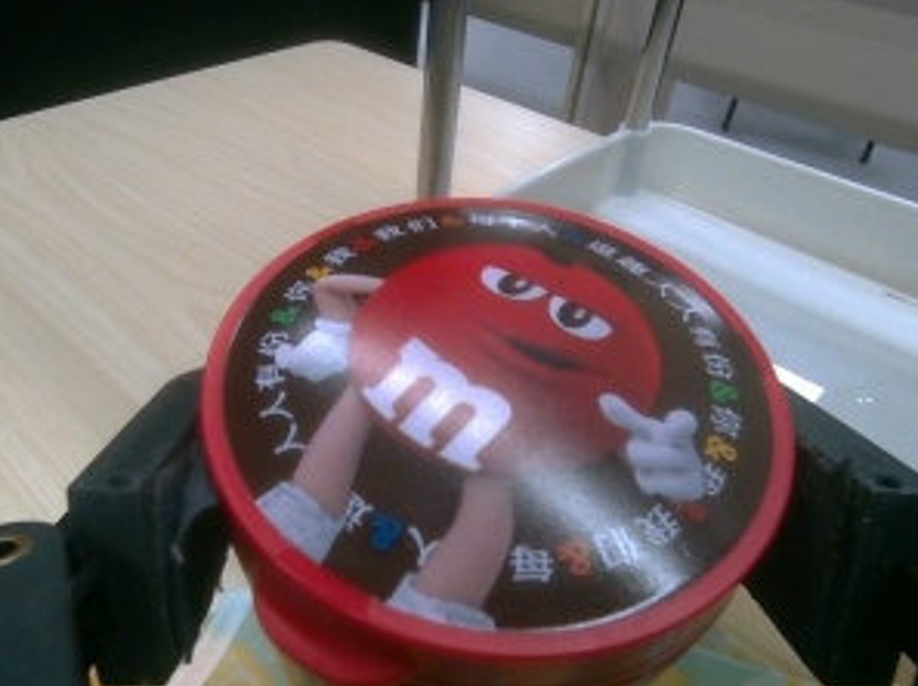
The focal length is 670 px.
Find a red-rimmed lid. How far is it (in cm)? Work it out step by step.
Pixel: (499, 424)
Edge pixels: (215, 467), (779, 394)
Size in pixels = √((779 − 215)² + (467 − 394)²) = 569 px
True size ≈ 6.4 cm
Distance from the camera = focal length × true size ÷ size in pixels = 670 × 6.4 ÷ 569 = 7.5 cm
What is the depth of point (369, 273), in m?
0.088
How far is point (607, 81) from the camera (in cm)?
169.2
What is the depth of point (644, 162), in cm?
36.8
